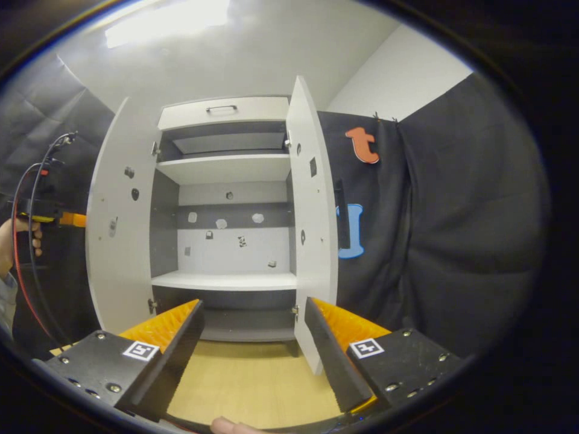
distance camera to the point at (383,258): 1006 millimeters.
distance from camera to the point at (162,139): 596 millimeters.
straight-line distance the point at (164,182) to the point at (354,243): 984 millimeters.
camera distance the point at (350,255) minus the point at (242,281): 362 millimeters.
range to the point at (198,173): 721 millimeters.
